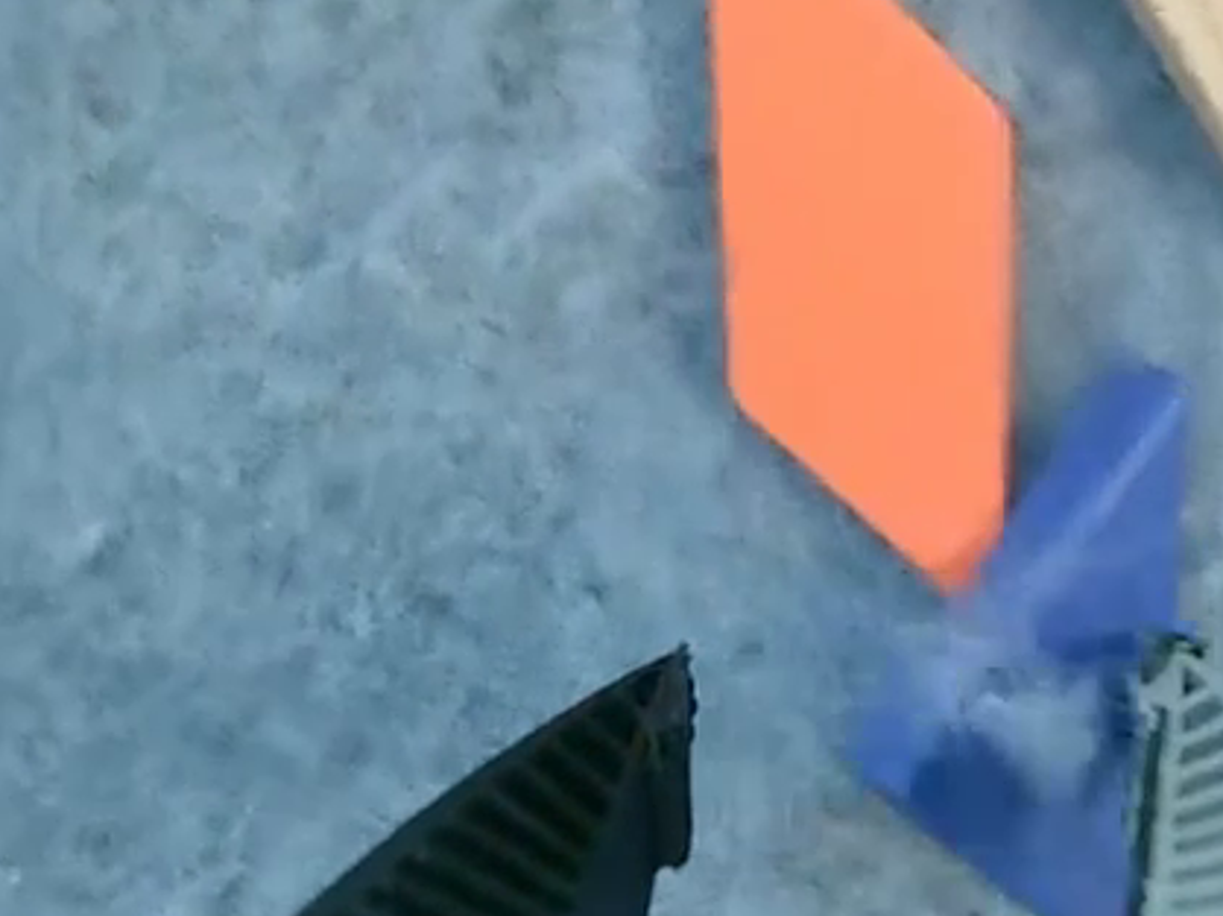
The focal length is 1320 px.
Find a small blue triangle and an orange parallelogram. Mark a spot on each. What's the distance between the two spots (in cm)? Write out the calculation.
Small blue triangle: pixel (1078, 580), depth ~ 12.0 cm
Orange parallelogram: pixel (864, 156), depth ~ 11.5 cm
Offset in the image plane ~ 4.2 cm
Depth offset = 12.0 - 11.5 = 0.5 cm
Total distance = sqrt(offset in the image plane**2 + depth offset**2) = sqrt(4.2**2 + 0.5**2) = 4.2 cm
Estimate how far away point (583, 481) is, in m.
0.13
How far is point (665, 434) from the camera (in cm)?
13.2
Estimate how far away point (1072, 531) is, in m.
0.12
